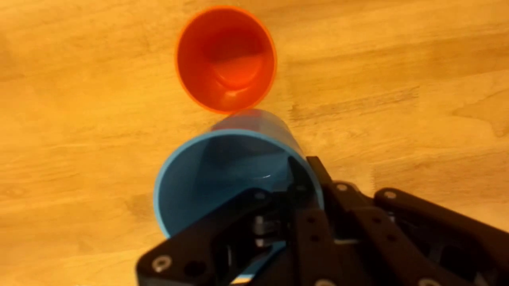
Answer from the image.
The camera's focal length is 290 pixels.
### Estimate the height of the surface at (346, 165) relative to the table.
0.0 centimeters

